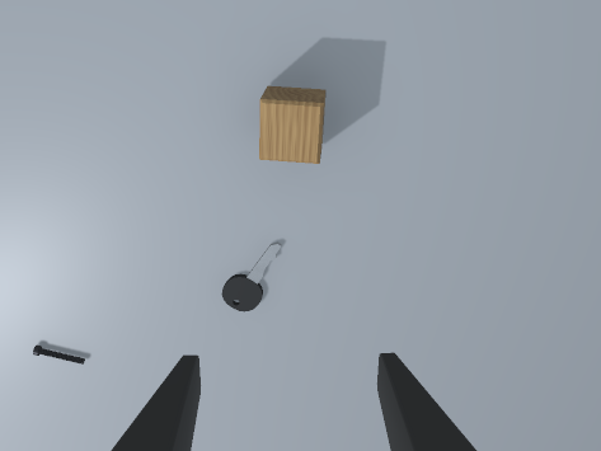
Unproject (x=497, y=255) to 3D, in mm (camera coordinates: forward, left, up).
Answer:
(307, -103, -16)

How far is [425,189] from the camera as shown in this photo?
0.29 meters

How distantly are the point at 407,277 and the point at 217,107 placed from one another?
133 millimetres

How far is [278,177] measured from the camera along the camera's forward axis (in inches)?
11.70

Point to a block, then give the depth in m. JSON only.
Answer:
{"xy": [291, 125], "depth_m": 0.257}

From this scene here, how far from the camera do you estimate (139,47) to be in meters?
0.28

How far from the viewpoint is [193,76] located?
0.914 ft

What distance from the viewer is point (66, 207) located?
0.31 m

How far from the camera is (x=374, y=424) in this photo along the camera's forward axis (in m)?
0.36

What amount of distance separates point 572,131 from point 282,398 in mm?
221

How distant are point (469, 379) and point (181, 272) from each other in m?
0.18

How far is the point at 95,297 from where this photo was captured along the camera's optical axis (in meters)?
0.34

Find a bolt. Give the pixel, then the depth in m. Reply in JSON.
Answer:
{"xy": [57, 355], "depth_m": 0.355}

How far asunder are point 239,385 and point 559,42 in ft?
0.83

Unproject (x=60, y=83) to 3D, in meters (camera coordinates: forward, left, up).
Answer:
(0.285, 0.116, 0.068)

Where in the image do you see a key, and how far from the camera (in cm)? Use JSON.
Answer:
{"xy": [248, 283], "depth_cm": 32.2}

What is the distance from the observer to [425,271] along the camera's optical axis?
0.31 m
